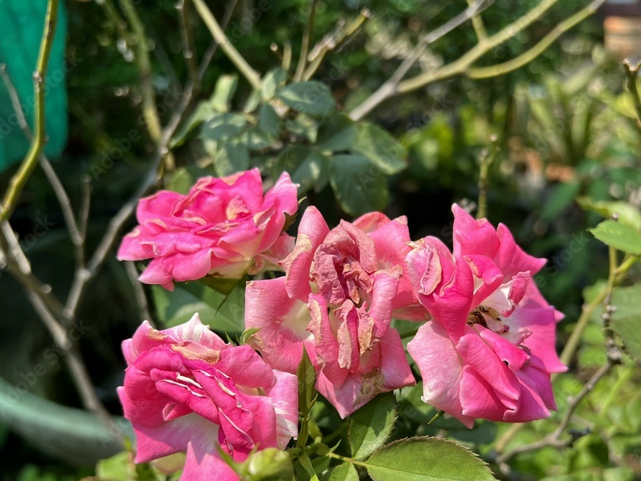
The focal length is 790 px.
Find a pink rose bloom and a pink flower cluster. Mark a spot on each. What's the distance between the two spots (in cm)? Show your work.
Pink rose bloom: pixel (483, 326), depth ≈ 25.8 cm
Pink flower cluster: pixel (326, 325), depth ≈ 23.5 cm
Gap in the image plane ≈ 5.1 cm
Depth gap = 25.8 - 23.5 = 2.3 cm
Straight-line distance = √(gap in the image plane² + depth gap²) = √(5.1² + 2.3²) = 5.6 cm
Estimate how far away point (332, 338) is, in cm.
23.6
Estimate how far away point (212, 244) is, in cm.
25.3
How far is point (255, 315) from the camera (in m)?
0.243
